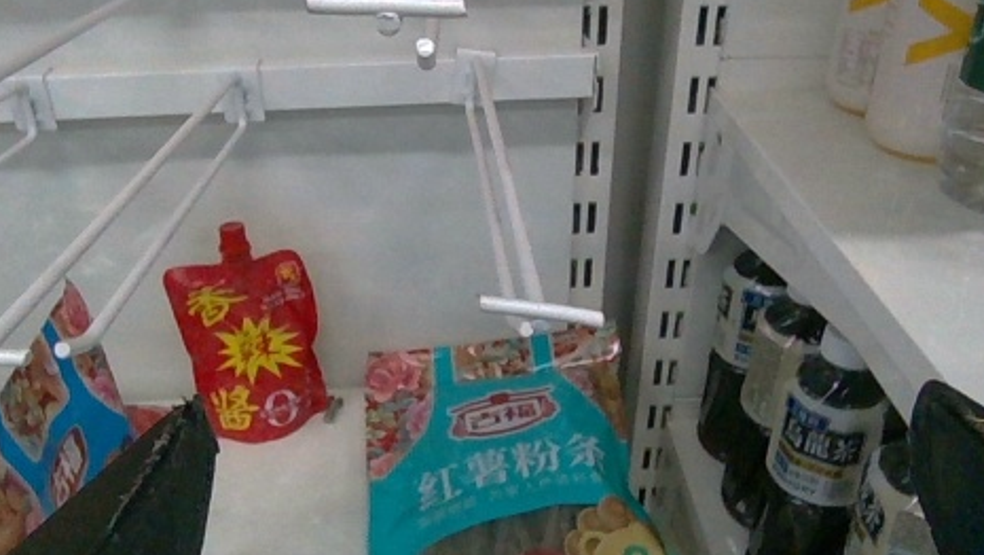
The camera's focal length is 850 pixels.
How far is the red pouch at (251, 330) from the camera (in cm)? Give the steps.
True span ~ 9.4 cm
Endpoints: (186, 351), (316, 310)
Span in the image = sqrt((316 - 186)**2 + (351 - 310)**2) = 136 px
Depth = focal length * true span / span in the image = 850 * 9.4 / 136 = 58.8 cm
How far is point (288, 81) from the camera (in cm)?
53.4
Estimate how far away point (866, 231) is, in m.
0.410
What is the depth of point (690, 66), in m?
0.587
